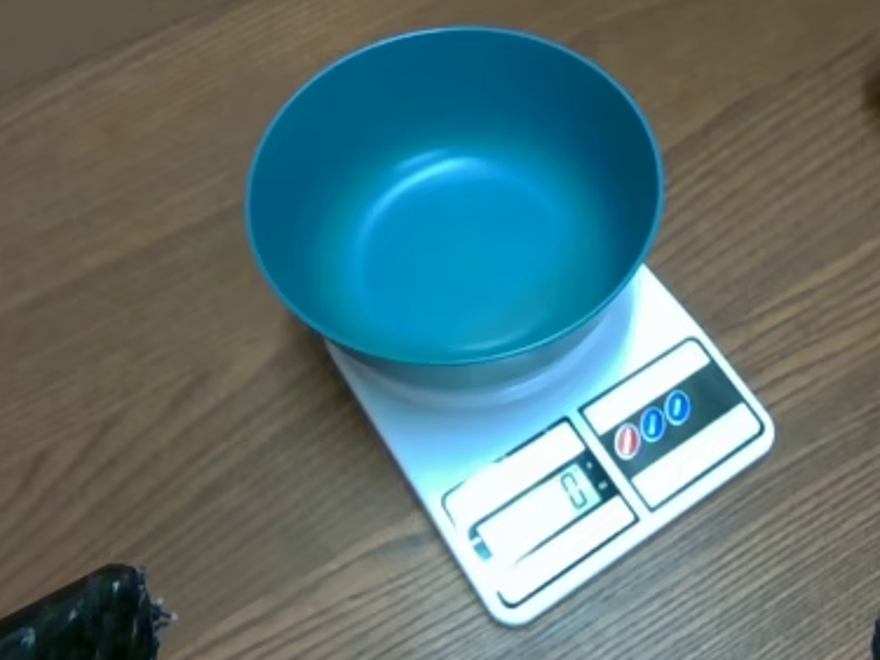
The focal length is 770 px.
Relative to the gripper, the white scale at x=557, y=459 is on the right.
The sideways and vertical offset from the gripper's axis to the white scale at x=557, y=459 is 1.4 centimeters right and 12.3 centimeters down.
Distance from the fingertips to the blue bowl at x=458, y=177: 30.7 centimeters.
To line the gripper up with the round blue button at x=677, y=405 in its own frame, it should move 6.9 centimeters right and 10.9 centimeters down.
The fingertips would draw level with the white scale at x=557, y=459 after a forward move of 20.9 centimeters.
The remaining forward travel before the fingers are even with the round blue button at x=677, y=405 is 23.0 centimeters.
